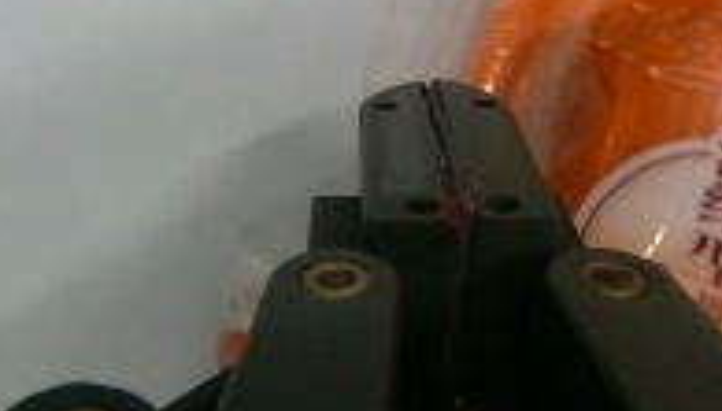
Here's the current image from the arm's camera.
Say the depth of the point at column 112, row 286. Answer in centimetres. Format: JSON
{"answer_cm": 11.2}
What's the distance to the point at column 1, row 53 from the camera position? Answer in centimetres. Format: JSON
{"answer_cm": 12.1}
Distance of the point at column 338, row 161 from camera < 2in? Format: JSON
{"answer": false}
